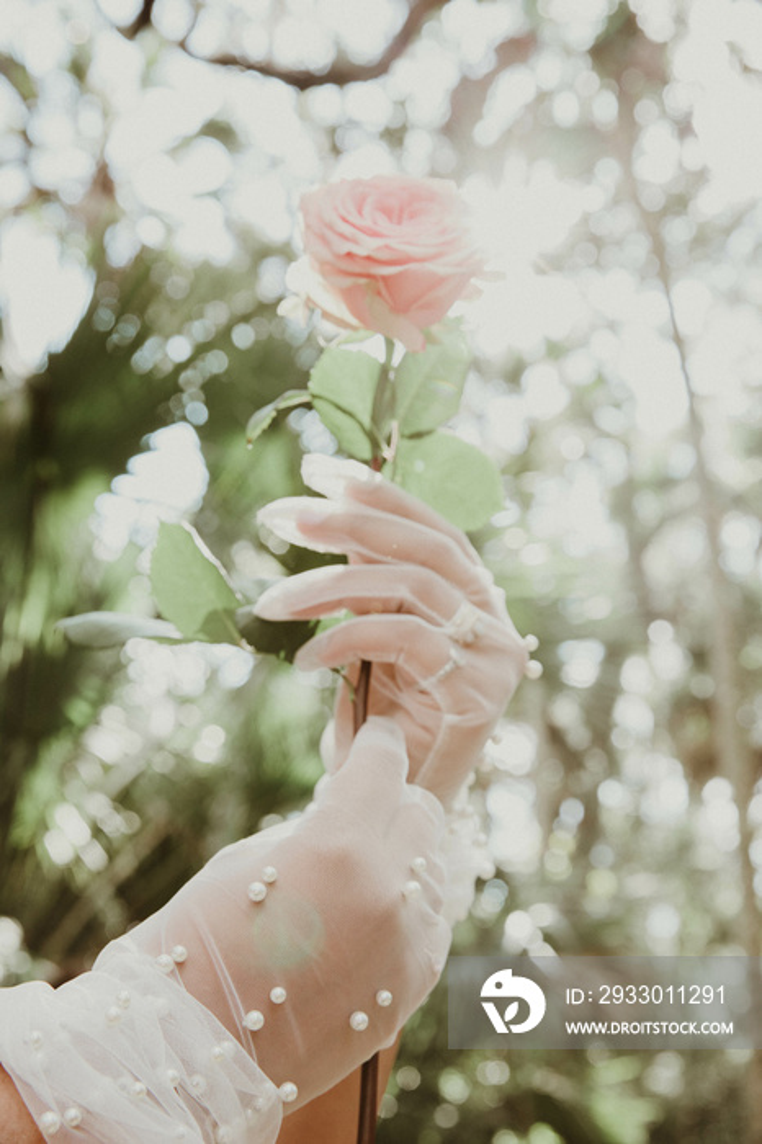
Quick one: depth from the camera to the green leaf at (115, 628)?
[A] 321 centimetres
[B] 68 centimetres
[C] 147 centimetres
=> B
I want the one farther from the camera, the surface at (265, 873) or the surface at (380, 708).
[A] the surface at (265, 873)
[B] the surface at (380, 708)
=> B
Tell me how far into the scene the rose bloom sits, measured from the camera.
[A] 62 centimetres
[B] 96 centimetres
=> A
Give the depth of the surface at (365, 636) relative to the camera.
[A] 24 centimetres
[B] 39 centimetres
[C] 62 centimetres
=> C
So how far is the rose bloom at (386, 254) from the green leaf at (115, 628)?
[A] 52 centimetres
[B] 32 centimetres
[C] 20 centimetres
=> C
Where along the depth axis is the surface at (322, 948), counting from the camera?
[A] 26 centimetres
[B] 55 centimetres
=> B
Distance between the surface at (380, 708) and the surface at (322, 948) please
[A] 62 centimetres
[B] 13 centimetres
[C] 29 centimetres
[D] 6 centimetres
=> B
